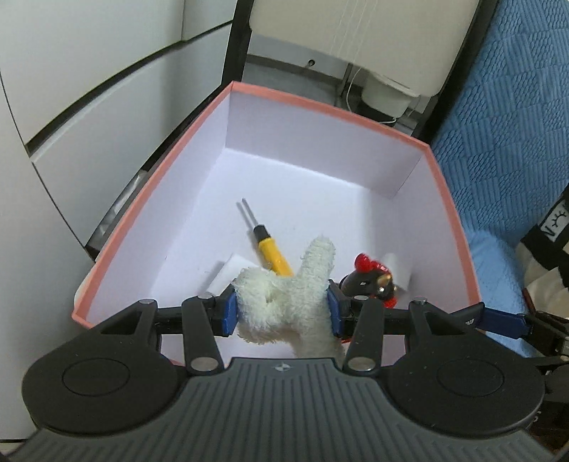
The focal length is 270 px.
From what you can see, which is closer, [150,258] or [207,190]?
[150,258]

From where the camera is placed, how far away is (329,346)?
0.372 ft

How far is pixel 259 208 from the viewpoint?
14.26 inches

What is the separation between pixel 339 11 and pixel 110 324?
1.344 feet

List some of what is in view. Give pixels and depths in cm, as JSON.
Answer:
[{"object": "open pink box", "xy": [452, 213], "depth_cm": 27.3}, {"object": "yellow screwdriver", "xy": [270, 254], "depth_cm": 29.9}, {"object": "white fluffy toy", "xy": [285, 302], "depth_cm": 12.8}]

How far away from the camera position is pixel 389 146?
367mm

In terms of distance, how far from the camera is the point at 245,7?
29.2cm

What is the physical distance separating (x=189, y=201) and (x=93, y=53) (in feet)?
0.814

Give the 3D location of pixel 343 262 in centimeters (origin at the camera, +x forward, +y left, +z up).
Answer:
(33.9, -7.8, -5.1)

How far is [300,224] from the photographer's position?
362mm

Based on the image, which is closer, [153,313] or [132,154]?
[153,313]

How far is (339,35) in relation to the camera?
30.1cm

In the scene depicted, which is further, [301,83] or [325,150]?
[301,83]

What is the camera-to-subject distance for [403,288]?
30.2cm

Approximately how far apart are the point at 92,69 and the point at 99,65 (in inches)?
0.54

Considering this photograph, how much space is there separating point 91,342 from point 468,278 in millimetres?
292

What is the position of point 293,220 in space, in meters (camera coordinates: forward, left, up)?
(0.362, -0.014, 0.004)

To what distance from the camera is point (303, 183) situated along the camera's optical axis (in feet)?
1.341
